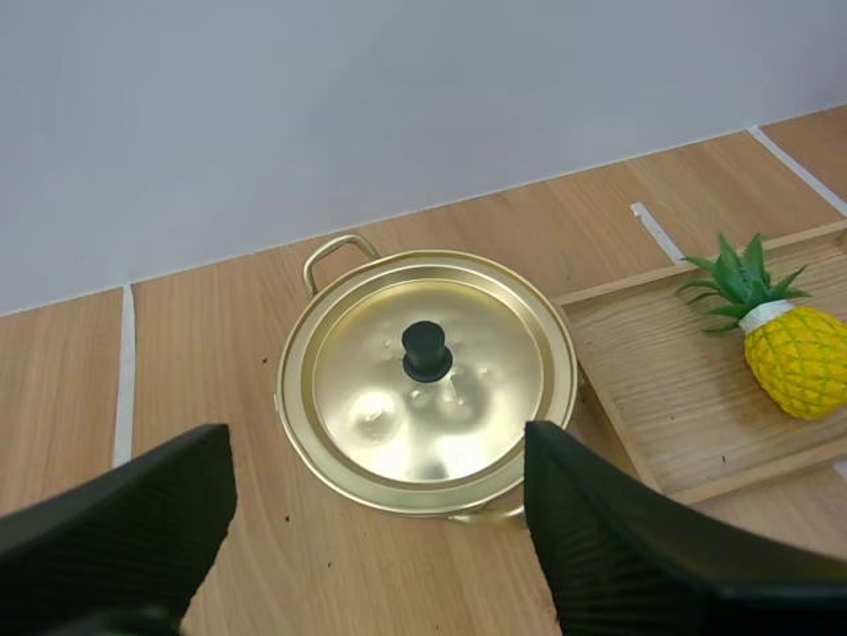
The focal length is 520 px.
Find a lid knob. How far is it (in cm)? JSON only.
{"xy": [426, 353], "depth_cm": 27.2}
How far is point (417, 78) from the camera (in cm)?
37.8
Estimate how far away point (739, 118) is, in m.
0.51
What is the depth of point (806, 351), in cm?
30.0
